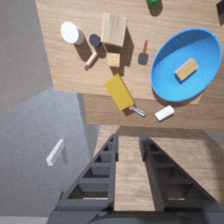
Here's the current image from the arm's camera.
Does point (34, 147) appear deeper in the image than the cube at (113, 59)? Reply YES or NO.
YES.
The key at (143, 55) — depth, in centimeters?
24.5 centimeters.
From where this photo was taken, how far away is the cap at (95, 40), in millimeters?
221 millimeters.
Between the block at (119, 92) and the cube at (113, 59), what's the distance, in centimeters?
7.4 centimeters.
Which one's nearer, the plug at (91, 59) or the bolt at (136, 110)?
The plug.
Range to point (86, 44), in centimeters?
24.6 centimeters.
